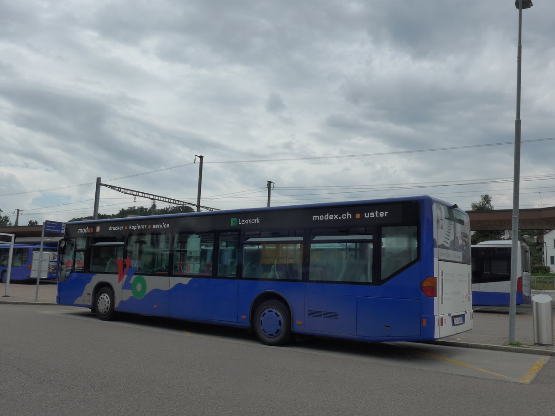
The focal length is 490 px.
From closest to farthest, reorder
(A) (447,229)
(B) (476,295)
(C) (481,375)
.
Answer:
(C) (481,375), (A) (447,229), (B) (476,295)

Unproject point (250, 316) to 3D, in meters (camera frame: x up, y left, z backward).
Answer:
(-2.31, 0.57, -10.39)

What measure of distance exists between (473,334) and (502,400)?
672 cm

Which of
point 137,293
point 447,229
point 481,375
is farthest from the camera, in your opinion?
point 137,293

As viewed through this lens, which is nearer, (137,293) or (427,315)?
(427,315)

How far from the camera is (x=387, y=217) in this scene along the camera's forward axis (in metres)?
8.86

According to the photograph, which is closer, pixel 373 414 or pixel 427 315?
pixel 373 414

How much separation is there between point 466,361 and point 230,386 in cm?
487

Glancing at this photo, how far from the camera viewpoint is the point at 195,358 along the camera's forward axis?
797 cm

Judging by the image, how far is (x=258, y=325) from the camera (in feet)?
33.6

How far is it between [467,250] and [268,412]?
6327 mm

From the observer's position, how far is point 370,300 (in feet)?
28.7

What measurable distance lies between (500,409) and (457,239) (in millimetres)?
4298

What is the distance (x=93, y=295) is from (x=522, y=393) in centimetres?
1131

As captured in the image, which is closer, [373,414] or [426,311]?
[373,414]

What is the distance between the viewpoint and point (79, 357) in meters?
7.69

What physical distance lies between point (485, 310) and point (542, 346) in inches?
471

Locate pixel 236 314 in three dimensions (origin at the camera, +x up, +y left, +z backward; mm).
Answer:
(-2299, 887, -10578)

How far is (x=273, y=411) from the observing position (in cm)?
510

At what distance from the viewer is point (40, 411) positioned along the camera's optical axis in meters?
4.87

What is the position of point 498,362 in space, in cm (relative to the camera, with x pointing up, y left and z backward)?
(-280, -402, -887)

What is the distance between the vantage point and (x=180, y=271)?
1187 centimetres

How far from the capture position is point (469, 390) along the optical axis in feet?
21.1
